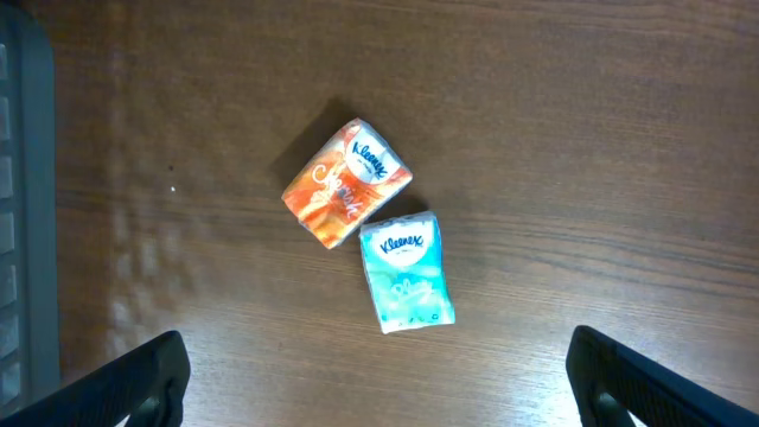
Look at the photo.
Prompt: what's the forward distance to the teal Kleenex pack near <401, 243> from the fingertips along the gripper's axis
a) 25.6 cm b) 14.7 cm
Response: b)

Prompt: Is the gripper lined up with the orange Kleenex pack near <354, 176> to within 5 cm?
a) Yes b) No
Response: a)

Prompt: How far does the camera sit from the orange Kleenex pack near <354, 176>?
a) 14.1 cm b) 25.3 cm c) 45.2 cm
Response: b)

Prompt: Do I correct left or right to get aligned with the teal Kleenex pack near <401, 243>?
a) right b) left
Response: a)

